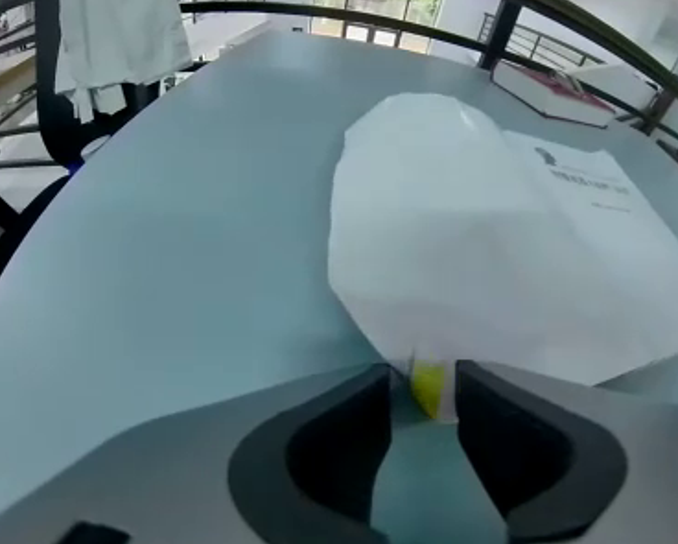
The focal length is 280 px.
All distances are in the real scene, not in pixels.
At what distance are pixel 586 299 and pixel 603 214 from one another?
121 millimetres

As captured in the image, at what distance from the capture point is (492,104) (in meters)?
0.333

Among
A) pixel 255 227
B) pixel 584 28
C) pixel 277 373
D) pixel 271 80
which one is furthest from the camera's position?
pixel 584 28

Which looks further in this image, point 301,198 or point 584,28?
point 584,28

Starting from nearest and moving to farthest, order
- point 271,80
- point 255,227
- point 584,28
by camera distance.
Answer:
point 255,227 < point 271,80 < point 584,28

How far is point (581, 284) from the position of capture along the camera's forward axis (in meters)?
0.116

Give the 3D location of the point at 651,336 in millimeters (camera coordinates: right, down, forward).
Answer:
(181, 49, 99)

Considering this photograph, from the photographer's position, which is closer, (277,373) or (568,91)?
(277,373)

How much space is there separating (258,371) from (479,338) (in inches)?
3.74

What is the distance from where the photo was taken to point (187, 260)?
14.8 centimetres

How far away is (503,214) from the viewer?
5.24 inches

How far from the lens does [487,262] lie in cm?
12.5

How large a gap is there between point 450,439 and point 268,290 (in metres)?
0.109

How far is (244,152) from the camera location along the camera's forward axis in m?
0.207

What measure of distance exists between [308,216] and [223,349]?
87 millimetres

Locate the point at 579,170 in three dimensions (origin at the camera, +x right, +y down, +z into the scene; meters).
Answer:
(0.244, -0.103, 0.203)

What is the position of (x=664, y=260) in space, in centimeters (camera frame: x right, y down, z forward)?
(26.8, 0.2, 13.2)

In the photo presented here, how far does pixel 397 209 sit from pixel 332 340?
7.3 cm

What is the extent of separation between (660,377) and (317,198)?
0.250m

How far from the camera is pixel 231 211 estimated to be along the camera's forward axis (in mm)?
170

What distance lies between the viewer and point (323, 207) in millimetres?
174

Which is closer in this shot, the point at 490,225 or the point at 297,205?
the point at 490,225

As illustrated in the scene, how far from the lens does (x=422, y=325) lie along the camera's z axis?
0.118 m
